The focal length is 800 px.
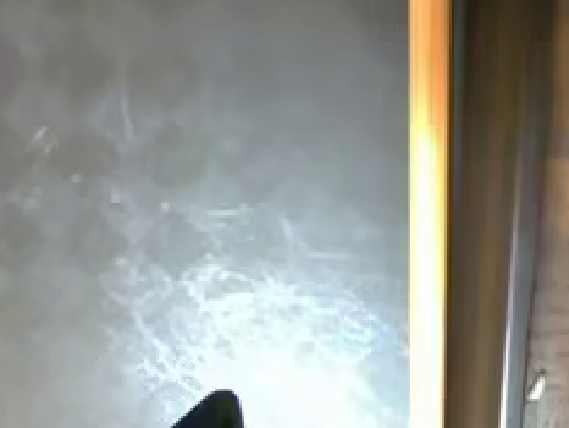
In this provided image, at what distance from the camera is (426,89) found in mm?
147

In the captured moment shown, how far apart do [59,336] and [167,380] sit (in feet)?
0.081

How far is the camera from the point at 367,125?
0.498 ft

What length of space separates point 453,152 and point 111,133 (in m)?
0.068

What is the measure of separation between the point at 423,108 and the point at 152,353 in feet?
0.258

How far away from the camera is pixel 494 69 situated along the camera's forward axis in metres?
0.143

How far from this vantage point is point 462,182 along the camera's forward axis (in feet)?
0.496

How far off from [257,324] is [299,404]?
20 millimetres

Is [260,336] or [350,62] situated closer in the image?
[350,62]

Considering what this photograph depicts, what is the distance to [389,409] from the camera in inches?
6.69

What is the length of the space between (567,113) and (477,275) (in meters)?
0.037

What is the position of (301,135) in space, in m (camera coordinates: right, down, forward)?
(0.004, -0.015, 0.155)

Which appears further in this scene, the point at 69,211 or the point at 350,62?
the point at 69,211

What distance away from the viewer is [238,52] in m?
0.153

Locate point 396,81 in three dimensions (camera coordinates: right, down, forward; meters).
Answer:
(0.022, -0.025, 0.148)

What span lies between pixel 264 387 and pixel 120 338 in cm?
3.2

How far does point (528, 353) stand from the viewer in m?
0.161

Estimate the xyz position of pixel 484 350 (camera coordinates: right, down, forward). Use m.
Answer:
(0.042, 0.028, 0.161)

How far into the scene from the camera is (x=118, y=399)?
7.17 inches

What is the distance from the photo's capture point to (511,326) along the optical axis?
159 millimetres

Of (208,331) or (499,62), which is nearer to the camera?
(499,62)
